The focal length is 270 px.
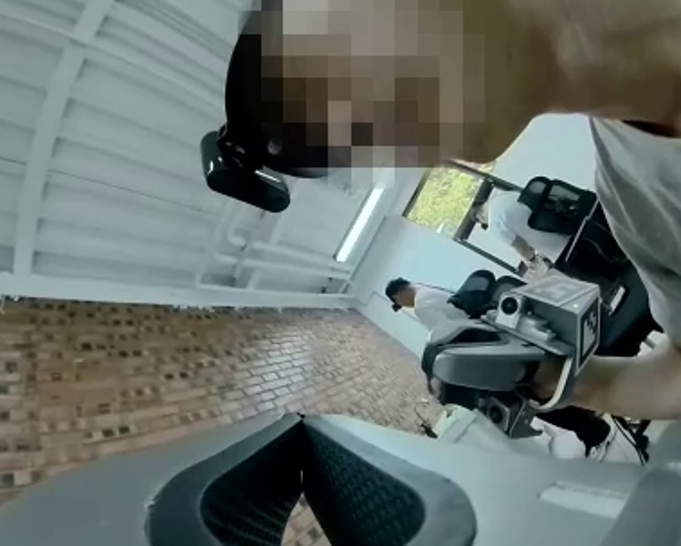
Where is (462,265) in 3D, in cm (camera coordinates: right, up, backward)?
(136.1, 7.8, -299.6)

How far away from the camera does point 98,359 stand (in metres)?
0.871

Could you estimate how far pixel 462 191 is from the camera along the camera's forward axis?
10.513 ft

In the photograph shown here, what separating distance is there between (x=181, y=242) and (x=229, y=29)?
151.8 cm

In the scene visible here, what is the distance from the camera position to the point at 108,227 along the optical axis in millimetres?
1335

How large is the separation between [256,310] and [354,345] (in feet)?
3.194

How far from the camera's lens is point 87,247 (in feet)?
4.179

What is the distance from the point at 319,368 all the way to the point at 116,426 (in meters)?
1.337

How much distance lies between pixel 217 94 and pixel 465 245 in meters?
2.817

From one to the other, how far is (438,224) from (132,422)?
3.420 metres

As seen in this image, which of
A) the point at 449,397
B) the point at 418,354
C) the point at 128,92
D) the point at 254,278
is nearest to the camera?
the point at 449,397

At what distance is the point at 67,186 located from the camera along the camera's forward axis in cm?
104.3

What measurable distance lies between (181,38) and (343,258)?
8.353 ft

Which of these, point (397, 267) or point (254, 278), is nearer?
point (254, 278)

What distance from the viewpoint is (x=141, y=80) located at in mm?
1090

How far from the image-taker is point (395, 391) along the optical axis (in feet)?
6.896

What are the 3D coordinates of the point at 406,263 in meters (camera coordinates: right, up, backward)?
(0.795, 0.107, -3.299)

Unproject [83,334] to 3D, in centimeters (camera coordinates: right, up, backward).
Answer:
(-119.0, -30.2, -91.6)

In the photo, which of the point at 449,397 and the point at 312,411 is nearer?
the point at 449,397

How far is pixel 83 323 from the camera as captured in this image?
962 millimetres

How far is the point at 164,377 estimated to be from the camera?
1.040 meters

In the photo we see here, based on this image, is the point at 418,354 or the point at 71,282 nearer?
the point at 71,282

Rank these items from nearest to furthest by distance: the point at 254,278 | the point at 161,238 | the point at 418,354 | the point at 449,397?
1. the point at 449,397
2. the point at 161,238
3. the point at 254,278
4. the point at 418,354
